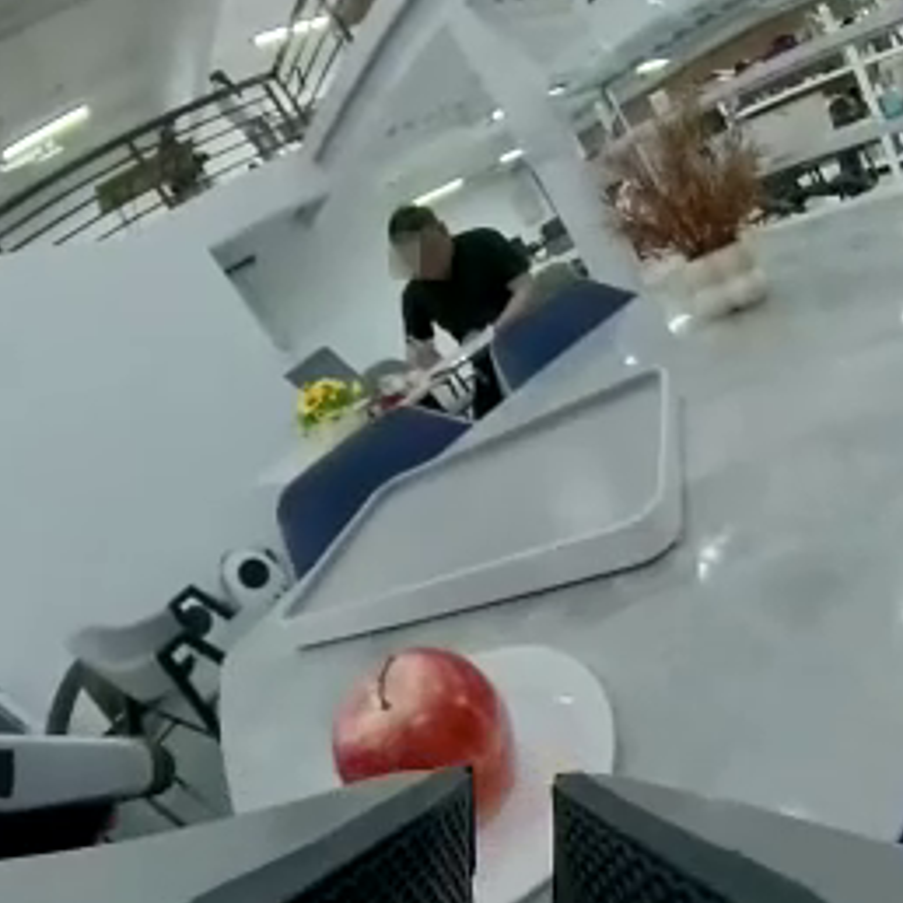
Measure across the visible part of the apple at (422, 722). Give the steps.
True span ≈ 7.4 cm
Edge pixels: (343, 701), (512, 747)
Span in pixels = sqrt((512 - 343)^2 + (747 - 701)^2) = 175 px
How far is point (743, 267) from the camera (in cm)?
55.6
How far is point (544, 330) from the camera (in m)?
0.935
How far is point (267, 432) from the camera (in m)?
2.913
